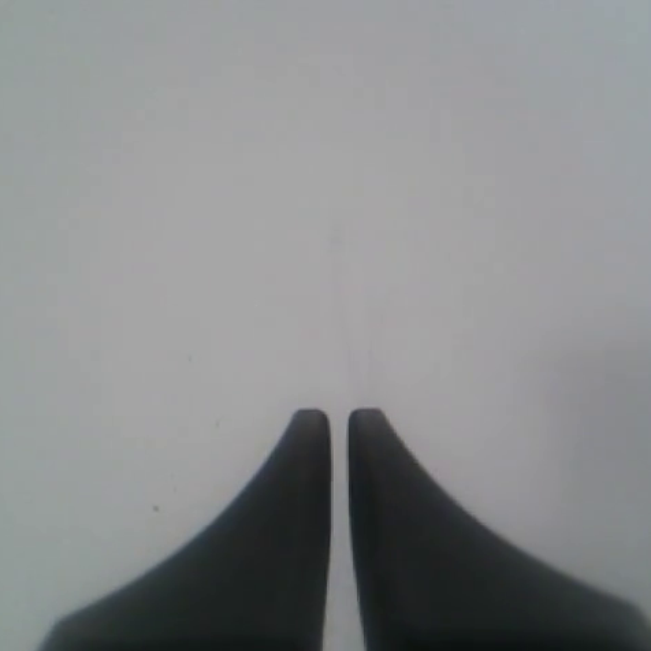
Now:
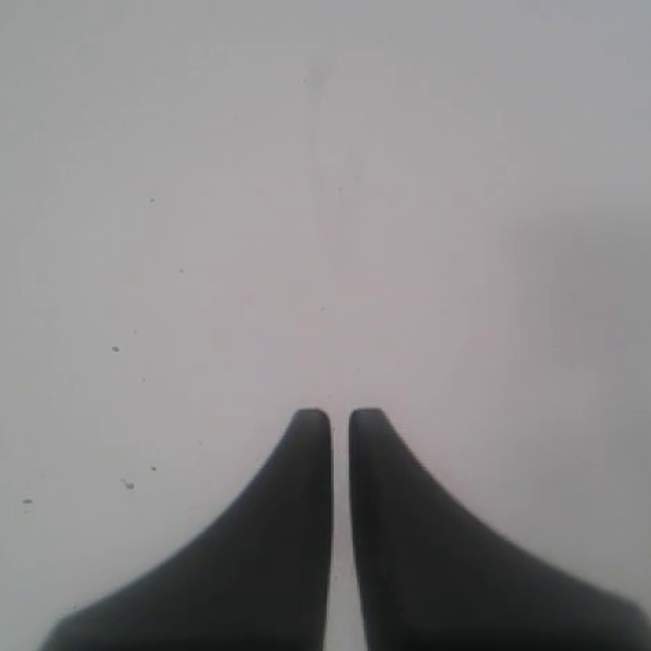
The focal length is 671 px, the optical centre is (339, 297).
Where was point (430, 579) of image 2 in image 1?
on the gripper
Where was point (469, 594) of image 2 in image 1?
on the gripper
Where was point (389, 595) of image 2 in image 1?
on the gripper
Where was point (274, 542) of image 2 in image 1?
on the gripper
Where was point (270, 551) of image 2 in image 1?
on the gripper
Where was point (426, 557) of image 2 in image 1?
on the gripper
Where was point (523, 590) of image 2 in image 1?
on the gripper
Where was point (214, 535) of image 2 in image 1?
on the gripper
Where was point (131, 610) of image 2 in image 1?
on the gripper
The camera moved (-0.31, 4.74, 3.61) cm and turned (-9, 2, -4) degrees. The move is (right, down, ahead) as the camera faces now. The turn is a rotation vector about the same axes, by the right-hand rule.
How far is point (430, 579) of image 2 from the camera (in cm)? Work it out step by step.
Match in image 1: it moves with the camera, so can't triangulate
Estimated depth ≈ 6.1 cm
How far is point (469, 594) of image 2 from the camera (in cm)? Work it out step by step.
Match in image 1: it moves with the camera, so can't triangulate
Estimated depth ≈ 5.7 cm
